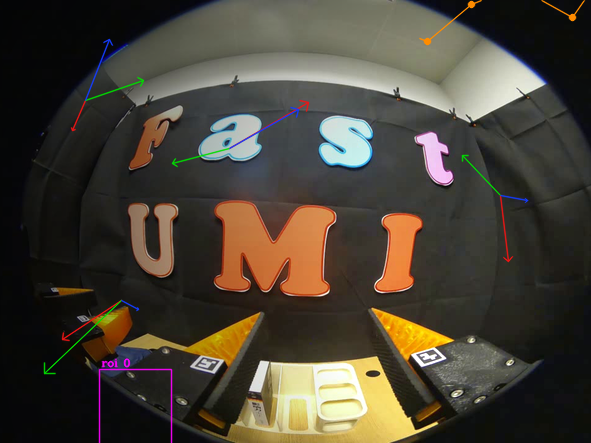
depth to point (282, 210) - 0.548 metres
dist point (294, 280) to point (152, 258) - 0.500 metres
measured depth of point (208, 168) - 0.575 metres
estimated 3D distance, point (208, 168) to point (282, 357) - 0.743 metres
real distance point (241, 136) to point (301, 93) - 0.319 metres
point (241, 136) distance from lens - 0.595 metres
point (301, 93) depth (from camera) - 0.639 metres
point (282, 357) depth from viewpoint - 0.535 metres
